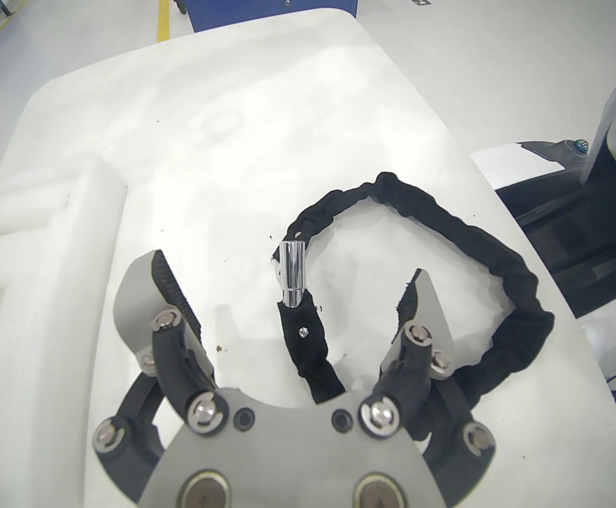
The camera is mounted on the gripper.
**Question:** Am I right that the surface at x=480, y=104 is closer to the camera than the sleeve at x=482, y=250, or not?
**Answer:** no

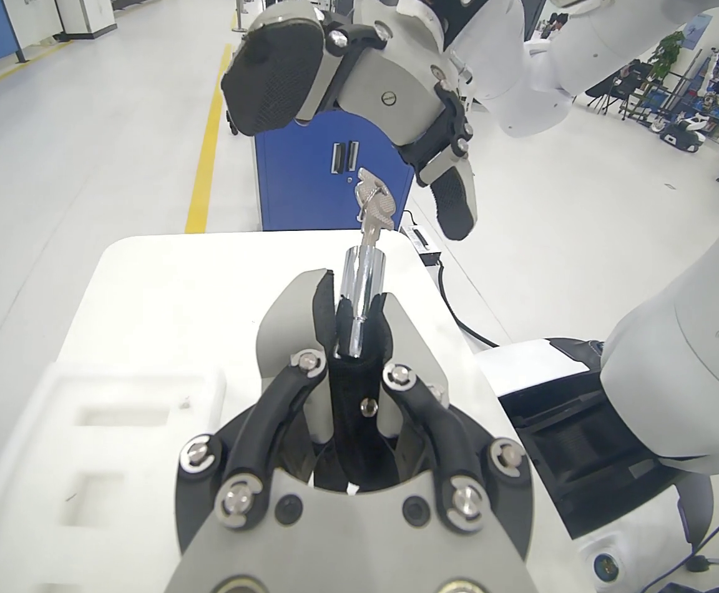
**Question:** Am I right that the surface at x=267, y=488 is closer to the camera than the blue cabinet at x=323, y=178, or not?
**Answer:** yes

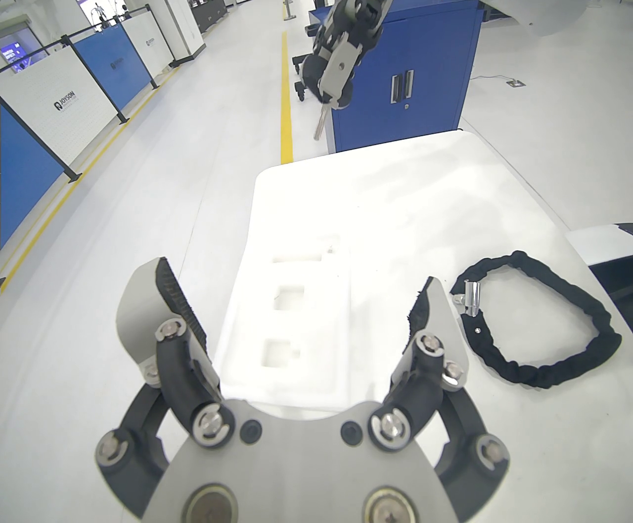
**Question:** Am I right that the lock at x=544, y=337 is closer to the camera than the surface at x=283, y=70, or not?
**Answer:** yes

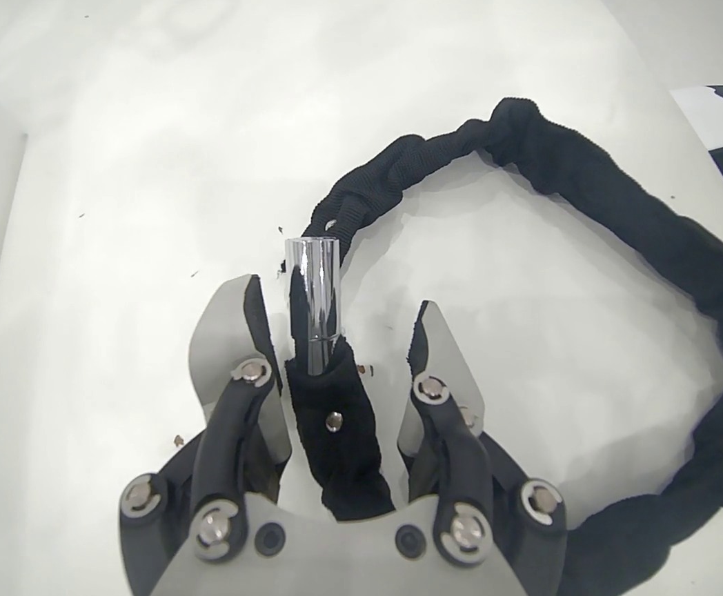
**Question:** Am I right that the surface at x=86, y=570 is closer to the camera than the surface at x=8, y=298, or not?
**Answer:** yes

